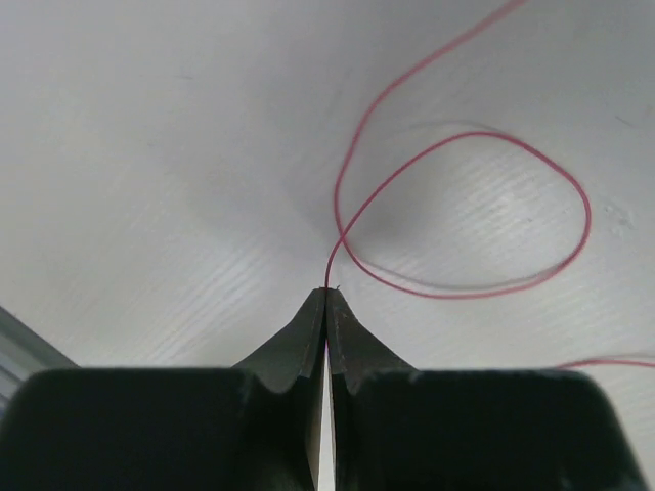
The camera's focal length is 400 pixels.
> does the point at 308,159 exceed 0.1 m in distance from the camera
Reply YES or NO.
YES
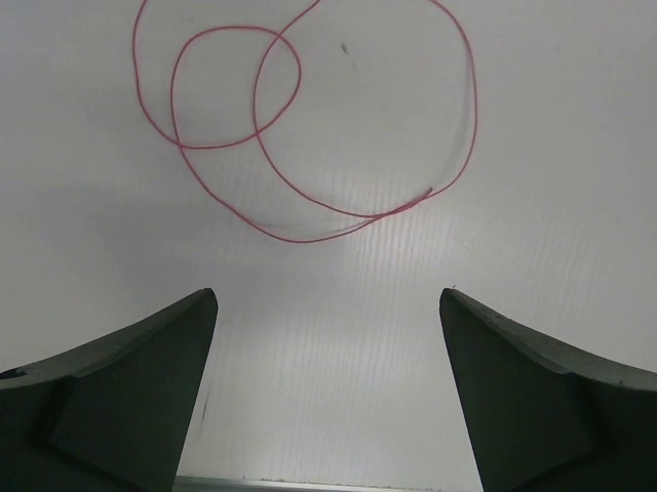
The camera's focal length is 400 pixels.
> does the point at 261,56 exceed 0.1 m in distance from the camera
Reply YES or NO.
YES
